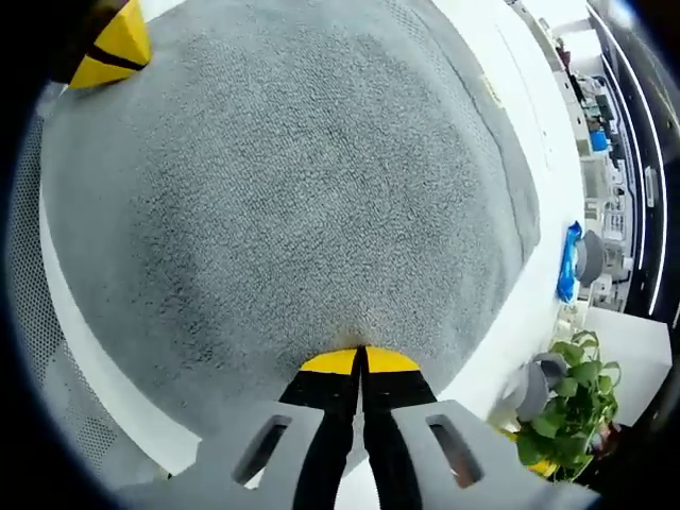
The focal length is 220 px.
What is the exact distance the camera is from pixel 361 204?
10.9 cm

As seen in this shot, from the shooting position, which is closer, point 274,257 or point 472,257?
point 274,257

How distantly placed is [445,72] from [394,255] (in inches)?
6.14

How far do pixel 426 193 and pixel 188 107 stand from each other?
0.448ft

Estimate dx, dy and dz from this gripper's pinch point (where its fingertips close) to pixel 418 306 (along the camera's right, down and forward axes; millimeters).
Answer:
(28, -20, 2)

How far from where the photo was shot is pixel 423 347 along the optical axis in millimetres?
137

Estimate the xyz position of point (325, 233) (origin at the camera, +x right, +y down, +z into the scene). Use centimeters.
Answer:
(-1.2, -0.7, 10.2)

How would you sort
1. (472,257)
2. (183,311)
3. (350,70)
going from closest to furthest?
(183,311) < (350,70) < (472,257)

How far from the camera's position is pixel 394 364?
8.5 cm

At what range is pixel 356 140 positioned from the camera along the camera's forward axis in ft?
0.341

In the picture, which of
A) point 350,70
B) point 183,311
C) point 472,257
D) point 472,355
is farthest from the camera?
point 472,355

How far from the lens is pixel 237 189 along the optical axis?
84mm

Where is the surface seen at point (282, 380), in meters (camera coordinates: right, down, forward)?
(-0.037, 0.069, 0.097)

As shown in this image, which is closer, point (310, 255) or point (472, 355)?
point (310, 255)

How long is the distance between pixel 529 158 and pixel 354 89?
241mm

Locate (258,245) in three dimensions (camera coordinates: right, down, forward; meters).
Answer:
(-0.040, -0.001, 0.090)

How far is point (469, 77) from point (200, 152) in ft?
0.718

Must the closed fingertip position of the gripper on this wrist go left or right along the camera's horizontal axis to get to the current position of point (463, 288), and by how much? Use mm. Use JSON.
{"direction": "right", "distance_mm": 69}

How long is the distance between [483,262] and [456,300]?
0.041m

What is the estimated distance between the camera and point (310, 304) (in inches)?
4.00

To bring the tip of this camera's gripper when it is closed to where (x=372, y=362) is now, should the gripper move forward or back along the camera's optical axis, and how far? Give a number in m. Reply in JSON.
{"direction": "back", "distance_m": 0.041}

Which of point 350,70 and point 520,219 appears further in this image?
point 520,219

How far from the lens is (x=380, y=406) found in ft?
0.192

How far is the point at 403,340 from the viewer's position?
0.418 feet

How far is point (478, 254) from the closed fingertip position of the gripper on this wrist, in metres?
0.101

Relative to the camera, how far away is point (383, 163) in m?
0.111

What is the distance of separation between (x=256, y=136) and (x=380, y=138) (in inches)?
2.49
